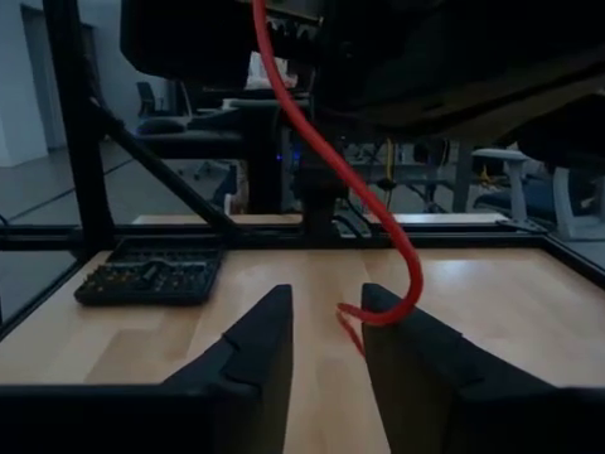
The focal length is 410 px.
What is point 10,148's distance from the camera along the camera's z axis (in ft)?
15.971

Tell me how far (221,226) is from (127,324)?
0.243 metres

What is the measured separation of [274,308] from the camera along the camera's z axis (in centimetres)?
8.7

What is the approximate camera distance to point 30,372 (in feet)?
1.226

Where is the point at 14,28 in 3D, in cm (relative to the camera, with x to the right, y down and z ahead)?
(-355.2, -244.6, 488.8)

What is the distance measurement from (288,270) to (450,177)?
2.698 meters

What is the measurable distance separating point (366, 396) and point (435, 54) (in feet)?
1.047

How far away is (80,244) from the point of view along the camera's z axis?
2.124 feet

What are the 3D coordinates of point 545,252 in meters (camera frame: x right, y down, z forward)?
(0.388, 0.042, 0.666)

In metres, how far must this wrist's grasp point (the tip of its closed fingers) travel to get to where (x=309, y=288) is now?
0.437

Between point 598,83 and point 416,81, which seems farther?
point 416,81

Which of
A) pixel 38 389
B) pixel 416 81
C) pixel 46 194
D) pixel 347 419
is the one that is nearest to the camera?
pixel 38 389

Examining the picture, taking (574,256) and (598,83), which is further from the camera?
(574,256)

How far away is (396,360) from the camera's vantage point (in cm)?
7.8

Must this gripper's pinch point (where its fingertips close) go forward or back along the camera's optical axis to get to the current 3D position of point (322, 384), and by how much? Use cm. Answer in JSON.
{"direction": "forward", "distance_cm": 26.0}

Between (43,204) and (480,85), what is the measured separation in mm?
4124

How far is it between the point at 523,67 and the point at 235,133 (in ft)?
3.335

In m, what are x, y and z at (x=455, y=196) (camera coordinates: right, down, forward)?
(1.023, -0.206, 2.781)

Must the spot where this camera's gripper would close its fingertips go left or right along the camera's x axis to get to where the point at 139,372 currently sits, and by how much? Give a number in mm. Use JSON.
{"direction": "left", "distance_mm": 161}

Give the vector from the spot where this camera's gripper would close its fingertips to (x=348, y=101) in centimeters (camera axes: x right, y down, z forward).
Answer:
(0.7, -5.7, 1.6)

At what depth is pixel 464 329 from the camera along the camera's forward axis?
1.494ft

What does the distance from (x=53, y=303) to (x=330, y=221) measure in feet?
1.362

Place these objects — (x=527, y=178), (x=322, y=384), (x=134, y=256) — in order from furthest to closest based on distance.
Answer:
(x=527, y=178)
(x=134, y=256)
(x=322, y=384)

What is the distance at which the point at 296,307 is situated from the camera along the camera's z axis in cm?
49.6

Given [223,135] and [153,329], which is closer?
[153,329]

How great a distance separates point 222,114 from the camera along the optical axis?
42.22 inches

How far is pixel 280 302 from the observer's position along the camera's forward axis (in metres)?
0.091
